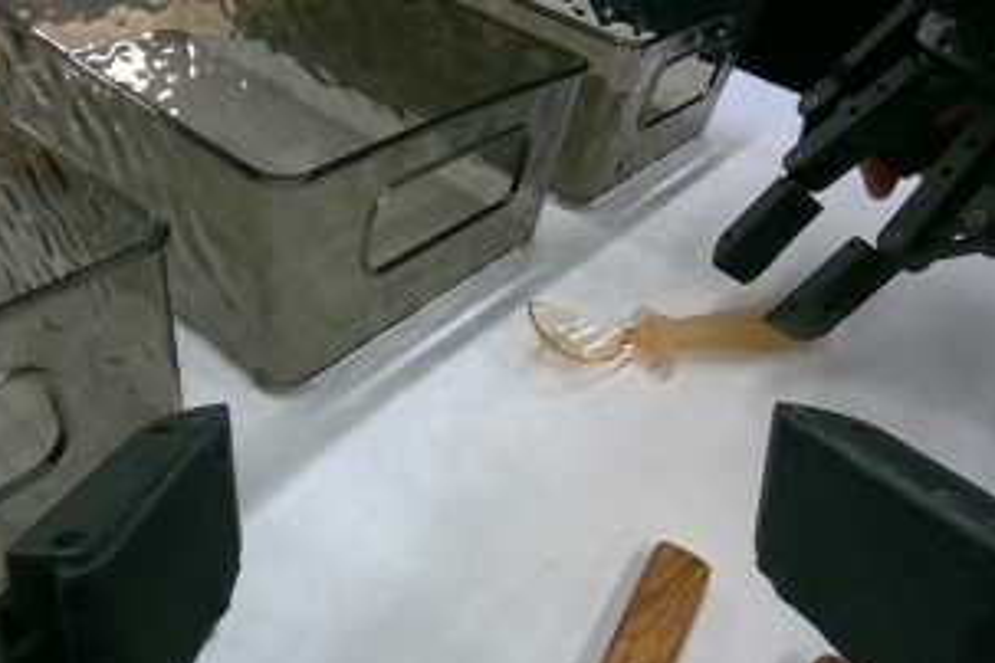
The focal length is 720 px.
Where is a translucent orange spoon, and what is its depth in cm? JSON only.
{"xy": [658, 336], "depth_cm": 26.3}
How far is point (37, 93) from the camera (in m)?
0.226
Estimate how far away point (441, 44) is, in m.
0.297
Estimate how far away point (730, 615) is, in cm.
19.6
